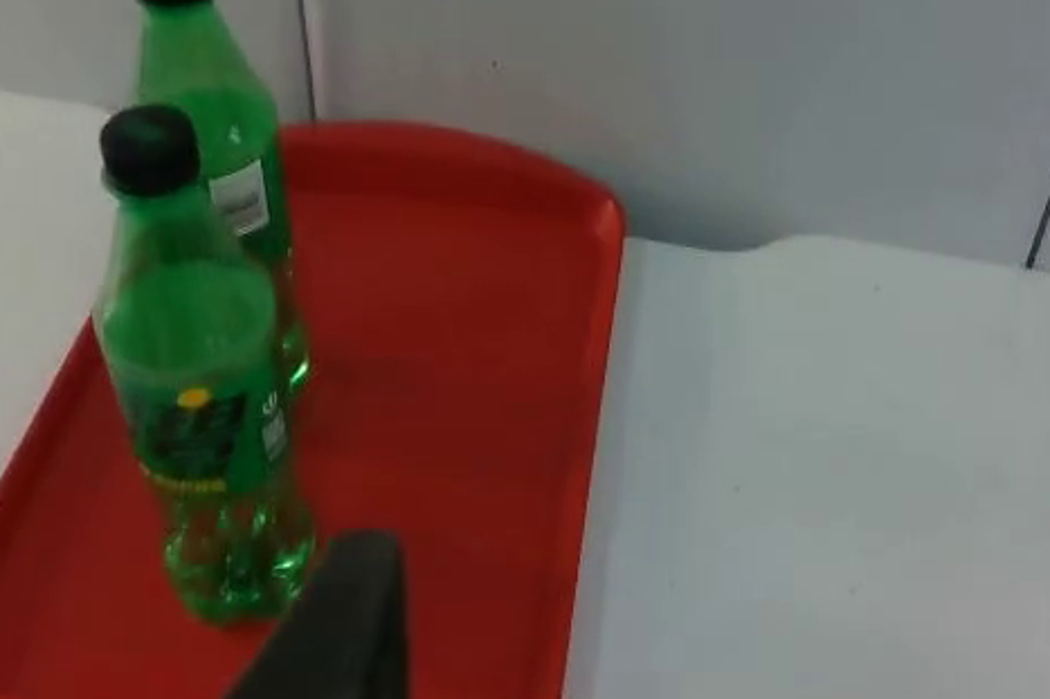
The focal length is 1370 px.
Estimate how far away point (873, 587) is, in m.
0.575
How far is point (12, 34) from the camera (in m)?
0.800
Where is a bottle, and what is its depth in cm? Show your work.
Position in the image: (187, 304)
Edge pixels: (114, 386), (274, 339)
Size in the image = sqrt((274 - 114)^2 + (386 - 339)^2) = 167 px
Real size: about 5.6 cm
Distance from the camera = focal length * real size / size in the image = 1370 * 5.6 / 167 = 45.9 cm
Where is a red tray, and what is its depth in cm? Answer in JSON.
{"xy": [457, 259], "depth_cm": 72.2}
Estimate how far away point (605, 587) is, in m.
0.578
